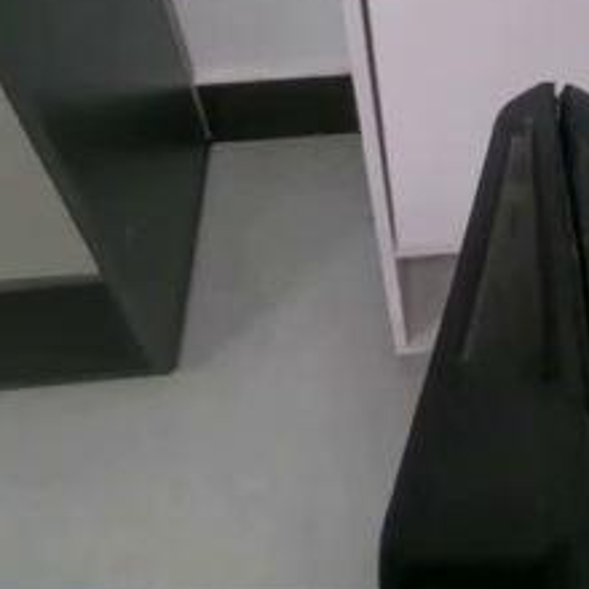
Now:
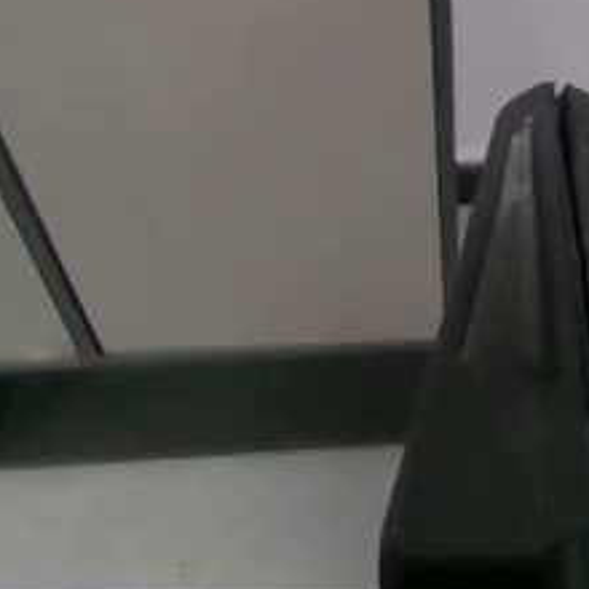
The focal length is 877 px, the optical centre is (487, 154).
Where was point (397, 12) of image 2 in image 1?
out of view
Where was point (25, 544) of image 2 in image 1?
out of view
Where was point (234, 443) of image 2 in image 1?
out of view
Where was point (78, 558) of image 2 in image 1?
out of view
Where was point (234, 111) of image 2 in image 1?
out of view
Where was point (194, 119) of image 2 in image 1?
out of view
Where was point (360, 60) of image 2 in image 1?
out of view
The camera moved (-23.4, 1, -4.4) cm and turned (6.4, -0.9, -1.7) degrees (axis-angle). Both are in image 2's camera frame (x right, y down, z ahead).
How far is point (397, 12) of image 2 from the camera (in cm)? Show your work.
In image 1: out of view, so can't triangulate
Depth ≈ 46.6 cm
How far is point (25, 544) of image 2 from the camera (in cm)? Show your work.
In image 1: out of view, so can't triangulate
Depth ≈ 66.3 cm
